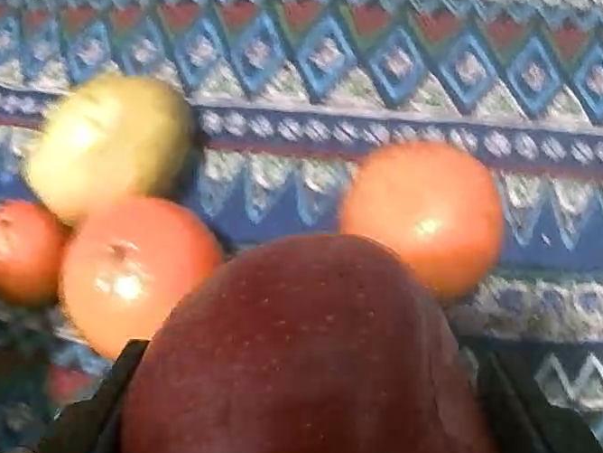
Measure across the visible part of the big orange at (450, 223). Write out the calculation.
Physical span ≈ 6.2 cm
Edges: (363, 163), (498, 257)
Apparent span = √((498 − 363)² + (257 − 163)²) = 165 px
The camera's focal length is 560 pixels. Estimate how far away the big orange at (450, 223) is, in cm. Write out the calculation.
Depth = focal length × physical span / apparent span = 560 × 6.2 / 165 = 21.0 cm
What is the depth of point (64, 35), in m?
0.31
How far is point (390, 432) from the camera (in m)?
0.07
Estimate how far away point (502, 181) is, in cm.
25.2
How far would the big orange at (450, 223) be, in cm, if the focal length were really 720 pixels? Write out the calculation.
Depth = focal length × physical span / apparent span = 720 × 6.2 / 165 = 27.1 cm
